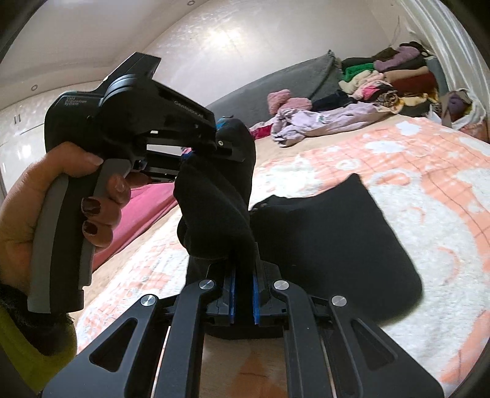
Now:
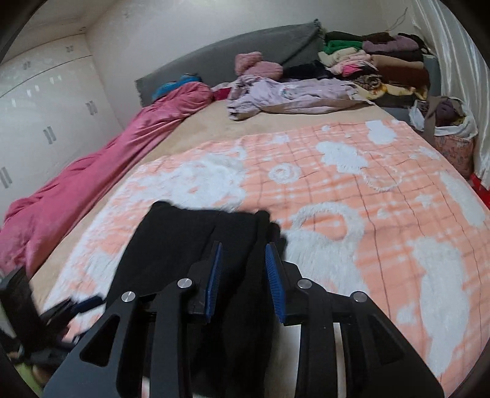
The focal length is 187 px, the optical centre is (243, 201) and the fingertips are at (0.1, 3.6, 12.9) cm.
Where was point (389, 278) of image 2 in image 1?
[450, 194]
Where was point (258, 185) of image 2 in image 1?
[330, 174]
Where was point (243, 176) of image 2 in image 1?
[314, 172]
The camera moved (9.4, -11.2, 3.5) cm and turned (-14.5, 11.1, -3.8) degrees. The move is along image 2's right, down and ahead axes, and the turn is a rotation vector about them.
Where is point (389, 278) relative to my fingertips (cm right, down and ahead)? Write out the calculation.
Match in image 1: (450, 194)
Lens distortion: too large to triangulate
Depth ≈ 13.9 cm
Right of the camera ≈ 15.3 cm
Down from the camera ≈ 8.1 cm
From the fingertips = (right, down, depth) - fingertips = (15.3, 8.1, 13.9) - (0.1, 3.6, 12.9) = (15.2, 4.5, 1.0) cm
Between the fingers? no
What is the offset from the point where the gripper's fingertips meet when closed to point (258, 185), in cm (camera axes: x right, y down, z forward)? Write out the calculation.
Match in image 1: (330, 174)
Lens distortion: small
Without the rotation = (330, 174) rotated by (14.5, -11.1, 3.8) degrees = (296, 131)
Parallax in y = 131 - 185 = -54 px
Pixels from centre = 131 - 201 = -70 px
Depth = (focal length * move down - pixels from centre * move ahead) / parallax = (187 * (-11.2) - (-70) * 3.5) / (-54) = (-2094.4 - (-245)) / (-54) = -1849.4 / (-54) = 34.2 cm
Right of the camera ≈ 2.6 cm
Down from the camera ≈ -2.8 cm
From the fingertips = (right, down, depth) - fingertips = (2.6, -2.8, 34.2) - (0.1, 3.6, 12.9) = (2.5, -6.4, 21.3) cm
Between the fingers? no
